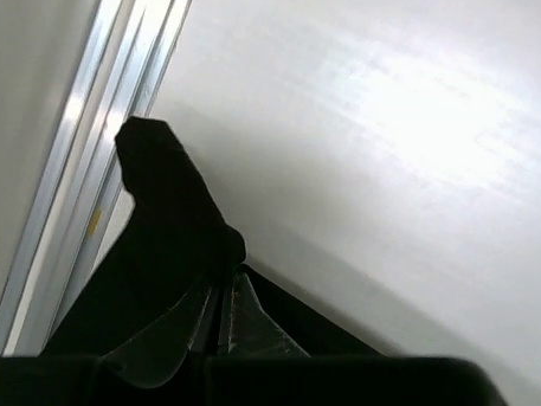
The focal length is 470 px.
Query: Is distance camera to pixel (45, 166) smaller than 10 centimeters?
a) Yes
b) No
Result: b)
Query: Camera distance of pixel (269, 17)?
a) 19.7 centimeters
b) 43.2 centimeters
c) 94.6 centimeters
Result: a)
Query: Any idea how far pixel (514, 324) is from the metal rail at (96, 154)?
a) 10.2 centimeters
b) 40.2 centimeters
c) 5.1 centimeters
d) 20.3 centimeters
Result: d)
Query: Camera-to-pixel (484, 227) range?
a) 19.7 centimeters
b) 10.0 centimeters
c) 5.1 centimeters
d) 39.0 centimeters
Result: a)
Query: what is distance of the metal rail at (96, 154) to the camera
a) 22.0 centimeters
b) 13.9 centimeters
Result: a)
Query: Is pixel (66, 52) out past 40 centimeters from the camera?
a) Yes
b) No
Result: b)
